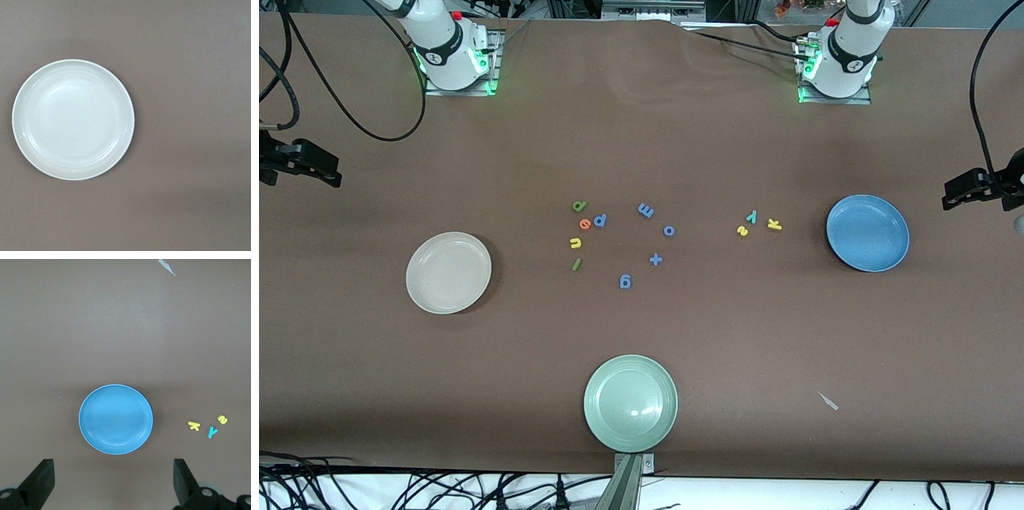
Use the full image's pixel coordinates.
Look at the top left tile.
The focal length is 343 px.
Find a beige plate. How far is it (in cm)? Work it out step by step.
Pixel: (73, 119)
Opposite edges: (11, 120), (134, 120)
Size in pixels = 134 − 11 = 123 px
True size ≈ 20.0 cm
Depth = focal length × true size ÷ size in pixels = 343 × 20.0 ÷ 123 = 55.8 cm
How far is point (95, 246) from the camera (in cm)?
62.7
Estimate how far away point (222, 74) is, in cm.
56.7
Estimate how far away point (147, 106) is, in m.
0.577
